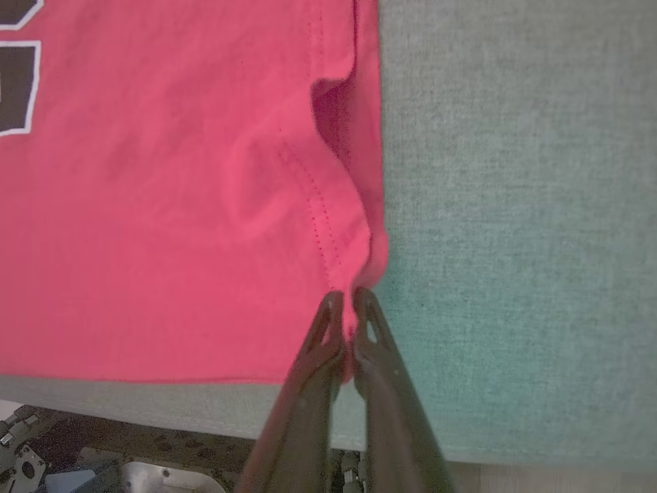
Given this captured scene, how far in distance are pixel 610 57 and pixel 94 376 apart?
270 millimetres

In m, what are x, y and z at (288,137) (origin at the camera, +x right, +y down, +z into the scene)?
(-0.015, -0.041, 0.131)

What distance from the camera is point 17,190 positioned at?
175 mm

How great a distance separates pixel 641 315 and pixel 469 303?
2.25 inches

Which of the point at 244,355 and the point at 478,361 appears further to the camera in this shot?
the point at 244,355

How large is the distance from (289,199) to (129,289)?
96 mm

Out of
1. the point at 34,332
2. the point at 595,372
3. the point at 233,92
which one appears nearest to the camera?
the point at 595,372

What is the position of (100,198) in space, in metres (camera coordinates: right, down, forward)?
(-0.107, -0.022, 0.163)

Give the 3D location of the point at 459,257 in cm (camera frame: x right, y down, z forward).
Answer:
(4.9, 0.4, 12.3)

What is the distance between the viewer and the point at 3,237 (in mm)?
181

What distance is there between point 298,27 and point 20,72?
0.14m

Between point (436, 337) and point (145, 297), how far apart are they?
0.449 feet

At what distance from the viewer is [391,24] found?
0.421ft

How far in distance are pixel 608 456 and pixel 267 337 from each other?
0.14 metres

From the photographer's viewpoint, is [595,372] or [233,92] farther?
[233,92]

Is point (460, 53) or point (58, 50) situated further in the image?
point (58, 50)

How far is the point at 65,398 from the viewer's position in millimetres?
195

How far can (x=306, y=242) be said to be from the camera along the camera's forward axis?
13.4 centimetres

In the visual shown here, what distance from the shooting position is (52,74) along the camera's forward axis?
0.17m

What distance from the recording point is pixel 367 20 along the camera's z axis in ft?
0.42

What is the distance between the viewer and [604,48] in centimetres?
11.0

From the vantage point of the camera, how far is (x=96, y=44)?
15.9cm

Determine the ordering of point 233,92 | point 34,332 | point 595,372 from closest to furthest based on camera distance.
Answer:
point 595,372 < point 233,92 < point 34,332
